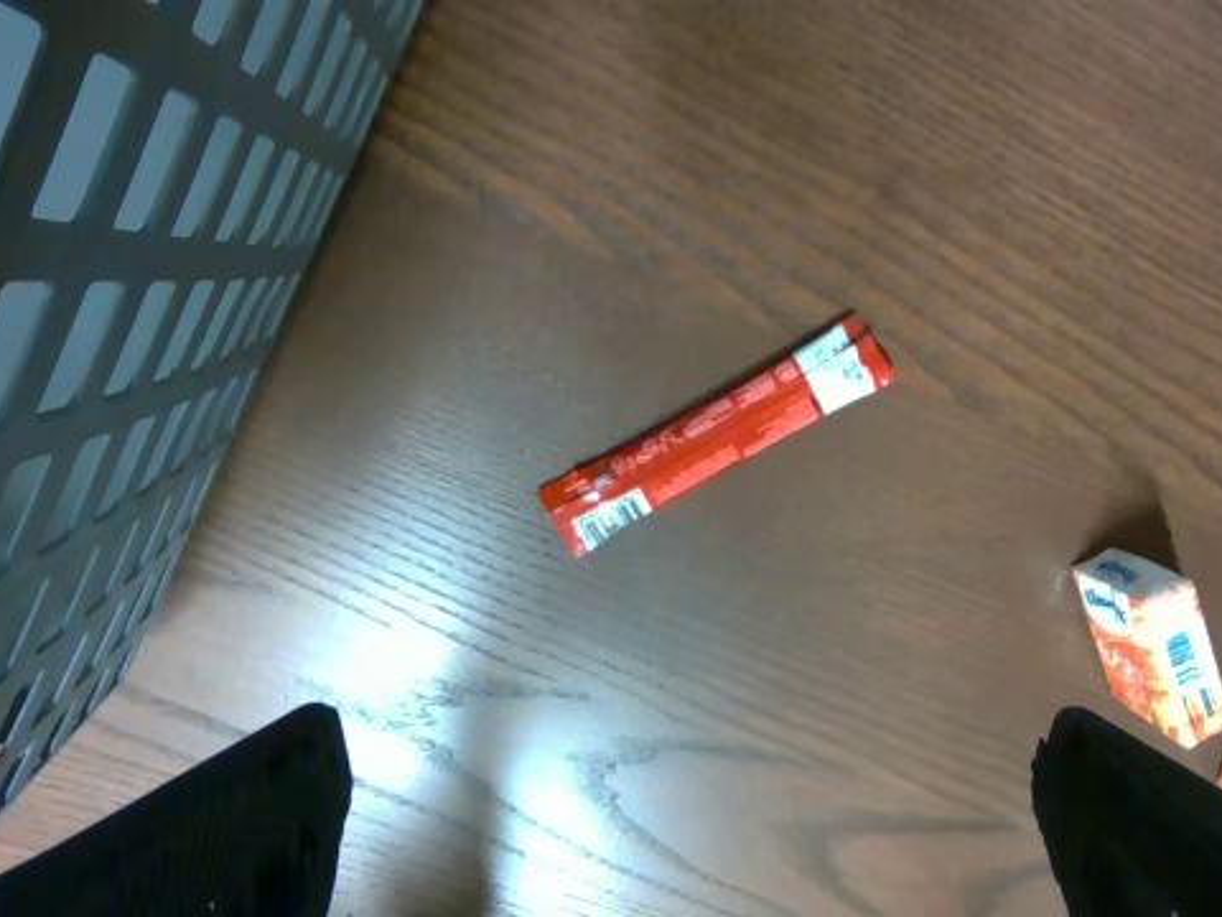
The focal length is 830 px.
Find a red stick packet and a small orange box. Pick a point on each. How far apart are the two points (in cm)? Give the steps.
Red stick packet: pixel (836, 370), depth ≈ 35.3 cm
Small orange box: pixel (1141, 599), depth ≈ 34.0 cm
Gap in the image plane ≈ 15.7 cm
Depth gap = 35.3 - 34.0 = 1.3 cm
Total distance = √(gap in the image plane² + depth gap²) = √(15.7² + 1.3²) = 15.8 cm
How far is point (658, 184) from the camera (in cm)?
33.9
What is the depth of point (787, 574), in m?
0.375
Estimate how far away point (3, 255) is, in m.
0.117
